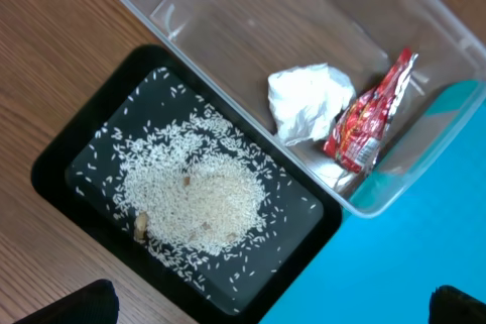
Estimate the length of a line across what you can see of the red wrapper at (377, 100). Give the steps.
Physical size: about 13.3 cm
Edges: (342, 165), (406, 49)
Apparent size = sqrt((406 - 342)^2 + (165 - 49)^2) = 132 px
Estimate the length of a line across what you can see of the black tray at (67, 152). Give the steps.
Physical size: about 27.6 cm
Edges: (84, 105), (291, 283)
Apparent size = sqrt((291 - 84)^2 + (283 - 105)^2) = 273 px
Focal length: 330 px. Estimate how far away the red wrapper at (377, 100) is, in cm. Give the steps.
Distance from the camera = focal length * physical size / apparent size = 330 * 13.3 / 132 = 33.2 cm
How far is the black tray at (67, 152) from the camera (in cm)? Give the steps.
Distance from the camera = focal length * physical size / apparent size = 330 * 27.6 / 273 = 33.4 cm
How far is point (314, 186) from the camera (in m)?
0.365
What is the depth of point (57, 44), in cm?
34.9
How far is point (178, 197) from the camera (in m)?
0.359
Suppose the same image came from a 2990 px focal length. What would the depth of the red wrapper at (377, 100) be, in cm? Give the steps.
Distance from the camera = focal length * physical size / apparent size = 2990 * 13.3 / 132 = 301.3 cm
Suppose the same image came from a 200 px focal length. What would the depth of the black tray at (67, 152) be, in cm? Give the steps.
Distance from the camera = focal length * physical size / apparent size = 200 * 27.6 / 273 = 20.2 cm
